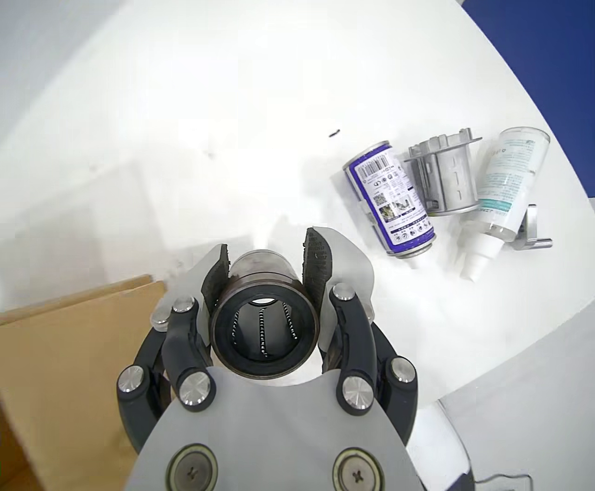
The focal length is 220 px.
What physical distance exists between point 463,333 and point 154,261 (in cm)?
34.8

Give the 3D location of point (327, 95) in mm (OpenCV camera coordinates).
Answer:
(44, -148, 223)

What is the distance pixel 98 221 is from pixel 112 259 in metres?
0.051

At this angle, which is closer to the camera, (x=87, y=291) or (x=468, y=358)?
(x=468, y=358)

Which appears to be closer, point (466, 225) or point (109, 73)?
point (466, 225)

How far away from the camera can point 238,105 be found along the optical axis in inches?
9.41

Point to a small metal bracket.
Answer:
[534,231]

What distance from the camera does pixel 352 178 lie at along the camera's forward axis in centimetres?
19.5

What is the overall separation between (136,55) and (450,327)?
0.465 m

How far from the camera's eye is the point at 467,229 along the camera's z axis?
19.7cm

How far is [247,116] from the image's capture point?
0.238 meters

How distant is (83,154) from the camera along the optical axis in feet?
0.895

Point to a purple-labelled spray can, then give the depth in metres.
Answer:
(389,200), 0.179 metres

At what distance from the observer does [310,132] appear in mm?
229

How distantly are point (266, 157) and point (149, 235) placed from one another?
6.45 inches

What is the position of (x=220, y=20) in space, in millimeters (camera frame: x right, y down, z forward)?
(-69, -244, 235)

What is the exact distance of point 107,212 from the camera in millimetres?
273

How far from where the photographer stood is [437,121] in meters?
0.208

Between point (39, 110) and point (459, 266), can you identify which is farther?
point (39, 110)

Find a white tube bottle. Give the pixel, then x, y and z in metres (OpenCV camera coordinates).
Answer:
[505,180], at (0.186, -0.050, 0.172)
